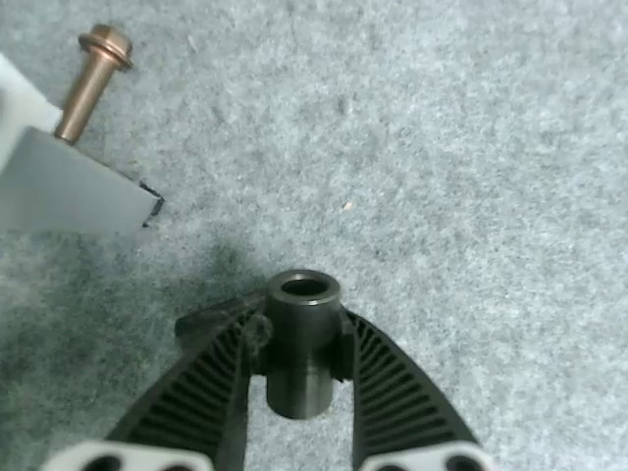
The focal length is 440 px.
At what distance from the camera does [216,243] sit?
16.2 cm

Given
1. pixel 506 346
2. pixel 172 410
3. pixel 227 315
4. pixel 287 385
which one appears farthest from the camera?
pixel 506 346

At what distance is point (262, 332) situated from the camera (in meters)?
0.109

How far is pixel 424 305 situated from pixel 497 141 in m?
0.072

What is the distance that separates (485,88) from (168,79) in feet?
0.418

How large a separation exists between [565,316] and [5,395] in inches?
7.72

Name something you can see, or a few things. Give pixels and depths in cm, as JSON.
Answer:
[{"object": "black sleeve", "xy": [302, 364], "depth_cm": 11.1}]

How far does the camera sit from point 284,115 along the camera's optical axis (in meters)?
0.175

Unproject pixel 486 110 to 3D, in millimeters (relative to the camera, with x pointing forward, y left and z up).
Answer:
(178, -64, 50)

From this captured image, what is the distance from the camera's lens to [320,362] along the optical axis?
0.113m

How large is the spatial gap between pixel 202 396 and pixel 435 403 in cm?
4.6

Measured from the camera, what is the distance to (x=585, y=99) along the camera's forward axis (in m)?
0.181

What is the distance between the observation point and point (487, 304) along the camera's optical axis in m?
0.160

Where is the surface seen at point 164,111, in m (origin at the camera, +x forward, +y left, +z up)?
(0.173, 0.063, 0.049)

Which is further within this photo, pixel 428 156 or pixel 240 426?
pixel 428 156

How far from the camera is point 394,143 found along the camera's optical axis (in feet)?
0.569

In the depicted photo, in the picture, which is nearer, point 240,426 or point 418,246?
point 240,426

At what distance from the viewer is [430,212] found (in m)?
0.168
